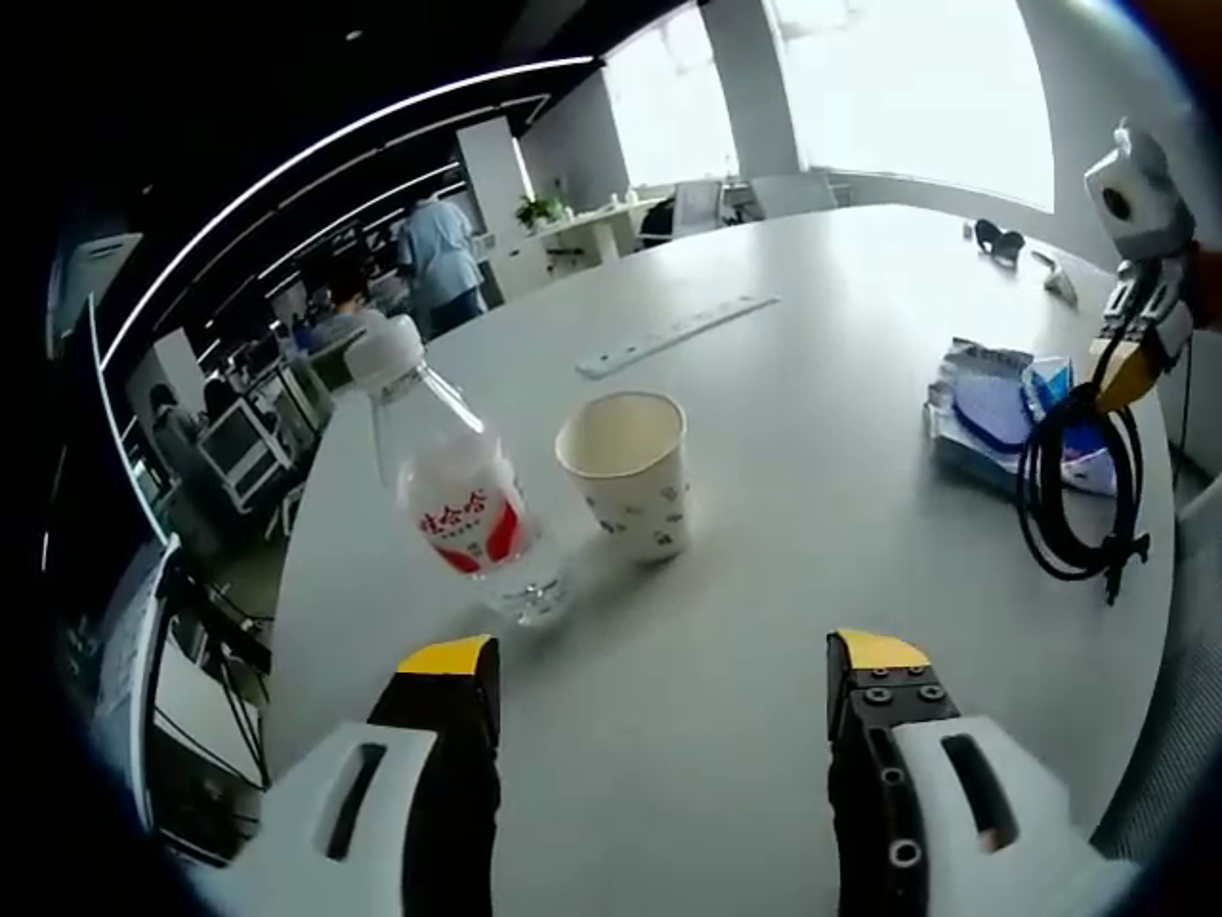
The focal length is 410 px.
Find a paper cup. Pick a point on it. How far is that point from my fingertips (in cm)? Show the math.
Where the fingertips would meet: at (642, 625), depth: about 12.4 cm
Paper cup: at (621, 444), depth: about 23.1 cm
Ahead = object depth - fingertip depth = 23.1 - 12.4 = 10.7 cm
Right of the fingertips: about -1.4 cm
Down from the fingertips: about -6.5 cm
Distance = sqrt(ahead^2 + right^2 + down^2) = sqrt(10.7^2 + (-1.4)^2 + (-6.5)^2) = 12.6 cm
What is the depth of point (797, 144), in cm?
193.8
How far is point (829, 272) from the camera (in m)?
0.580
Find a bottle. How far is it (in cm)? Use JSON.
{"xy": [443, 463], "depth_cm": 14.5}
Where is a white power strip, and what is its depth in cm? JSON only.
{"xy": [596, 367], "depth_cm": 45.3}
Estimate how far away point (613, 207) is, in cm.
290.4
